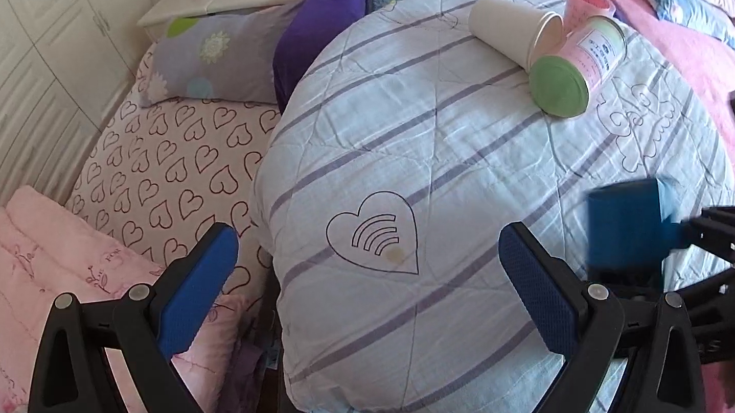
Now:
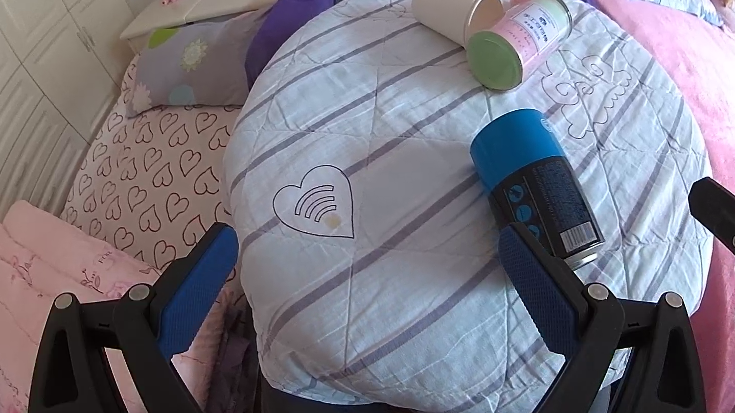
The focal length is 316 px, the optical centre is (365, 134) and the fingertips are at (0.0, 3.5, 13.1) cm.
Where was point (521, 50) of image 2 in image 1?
[588, 78]
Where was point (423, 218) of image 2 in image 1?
[490, 254]
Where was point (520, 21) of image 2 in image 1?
[586, 47]
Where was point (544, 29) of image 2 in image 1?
[607, 58]
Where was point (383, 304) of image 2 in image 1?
[447, 344]
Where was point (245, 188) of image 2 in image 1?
[291, 210]
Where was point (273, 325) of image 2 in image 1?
[319, 360]
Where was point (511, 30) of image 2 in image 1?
[579, 58]
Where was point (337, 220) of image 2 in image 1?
[400, 254]
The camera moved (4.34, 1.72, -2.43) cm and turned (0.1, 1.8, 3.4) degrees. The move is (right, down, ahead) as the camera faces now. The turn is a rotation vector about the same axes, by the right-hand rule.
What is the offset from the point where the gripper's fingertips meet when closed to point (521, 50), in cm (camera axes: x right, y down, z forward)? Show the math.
Match in image 1: (588, 78)
Lens distortion: too large to triangulate
Depth by eye ≈ 24.9 cm
Right of the camera ≈ 13.8 cm
Down from the camera ≈ -7.5 cm
From the fingertips = (right, down, depth) - fingertips = (13.8, -7.5, 24.9) - (0.0, 3.5, 13.1) = (13.8, -11.0, 11.8) cm
Between the fingers? no
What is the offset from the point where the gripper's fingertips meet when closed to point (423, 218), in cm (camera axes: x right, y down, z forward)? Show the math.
Match in image 1: (490, 254)
Lens distortion: too large to triangulate
Depth by eye ≈ 22.4 cm
Right of the camera ≈ 4.2 cm
Down from the camera ≈ 6.1 cm
From the fingertips = (right, down, depth) - fingertips = (4.2, 6.1, 22.4) - (0.0, 3.5, 13.1) = (4.2, 2.6, 9.3) cm
Between the fingers? no
